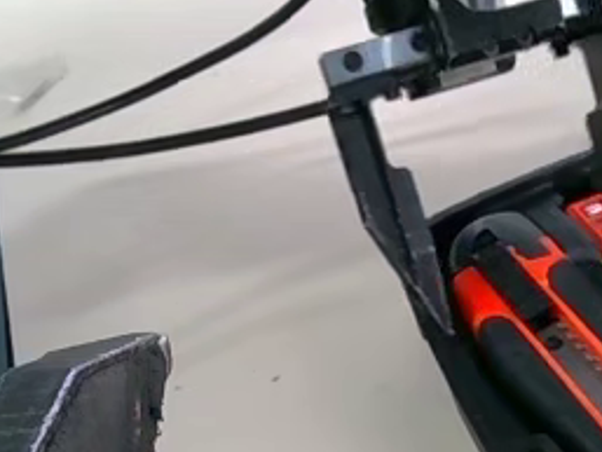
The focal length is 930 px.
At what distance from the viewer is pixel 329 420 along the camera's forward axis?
294 mm

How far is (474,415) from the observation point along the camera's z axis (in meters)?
0.255

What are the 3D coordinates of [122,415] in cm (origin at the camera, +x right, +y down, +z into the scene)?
(-1.7, 1.8, 8.7)

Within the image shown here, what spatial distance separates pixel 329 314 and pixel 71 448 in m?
0.261

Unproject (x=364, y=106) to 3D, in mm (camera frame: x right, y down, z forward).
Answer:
(18, -32, 260)

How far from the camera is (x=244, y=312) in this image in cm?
34.1

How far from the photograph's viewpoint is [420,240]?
0.897 feet

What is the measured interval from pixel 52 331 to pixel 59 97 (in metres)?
0.180

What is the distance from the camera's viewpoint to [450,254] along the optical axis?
307mm

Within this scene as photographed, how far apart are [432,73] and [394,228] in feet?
0.148

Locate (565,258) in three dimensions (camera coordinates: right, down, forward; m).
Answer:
(0.085, 0.010, 0.291)

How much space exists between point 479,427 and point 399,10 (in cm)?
11.9

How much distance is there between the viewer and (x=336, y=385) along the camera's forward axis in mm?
306

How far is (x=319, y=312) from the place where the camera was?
33.3 centimetres

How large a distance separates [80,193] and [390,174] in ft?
0.647

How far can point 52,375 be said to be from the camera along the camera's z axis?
76 millimetres

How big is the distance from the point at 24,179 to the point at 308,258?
157 mm

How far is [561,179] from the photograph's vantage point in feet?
1.063
